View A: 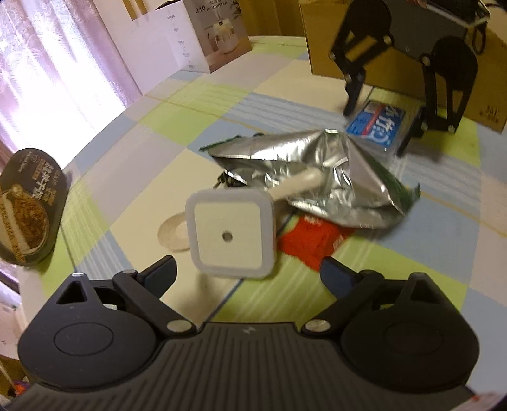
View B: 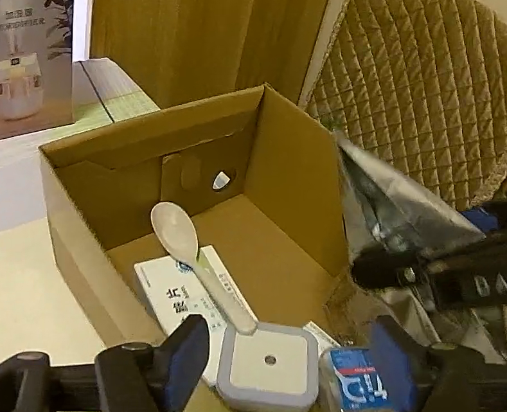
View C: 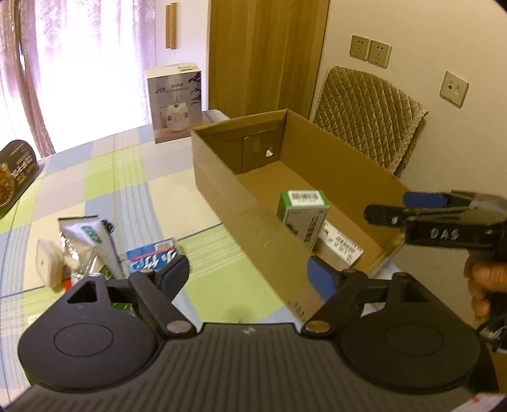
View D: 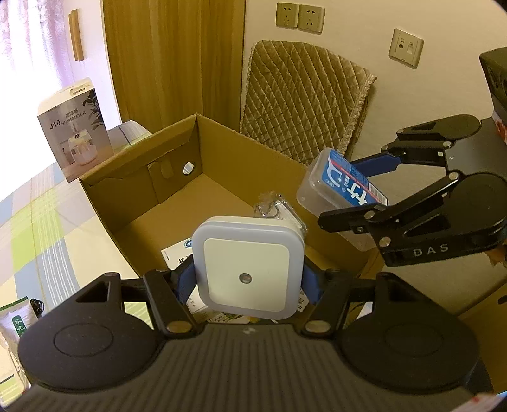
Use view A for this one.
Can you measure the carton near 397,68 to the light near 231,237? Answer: around 12.4 in
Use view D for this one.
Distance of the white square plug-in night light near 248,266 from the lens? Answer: around 4.8 in
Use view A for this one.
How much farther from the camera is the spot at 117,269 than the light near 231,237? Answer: around 1.9 in
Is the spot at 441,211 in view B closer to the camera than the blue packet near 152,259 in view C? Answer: yes
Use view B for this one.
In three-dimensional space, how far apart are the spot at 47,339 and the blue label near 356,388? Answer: around 9.1 in
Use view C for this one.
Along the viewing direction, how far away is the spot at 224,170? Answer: around 11.8 in
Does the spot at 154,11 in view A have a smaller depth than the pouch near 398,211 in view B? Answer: no
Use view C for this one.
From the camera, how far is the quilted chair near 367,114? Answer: around 27.5 in
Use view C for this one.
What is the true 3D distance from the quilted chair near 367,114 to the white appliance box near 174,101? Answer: around 24.3 in
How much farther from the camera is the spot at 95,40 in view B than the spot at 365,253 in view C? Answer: 11.1 in
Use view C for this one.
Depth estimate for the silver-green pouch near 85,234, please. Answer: around 11.4 in
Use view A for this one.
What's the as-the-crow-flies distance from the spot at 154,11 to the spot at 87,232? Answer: around 18.4 in
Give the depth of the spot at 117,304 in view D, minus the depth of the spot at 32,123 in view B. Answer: -17.3 in
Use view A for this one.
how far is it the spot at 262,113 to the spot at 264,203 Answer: around 7.6 in
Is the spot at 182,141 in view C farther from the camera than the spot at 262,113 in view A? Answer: yes
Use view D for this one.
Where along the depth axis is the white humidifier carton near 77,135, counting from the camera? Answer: around 14.8 in
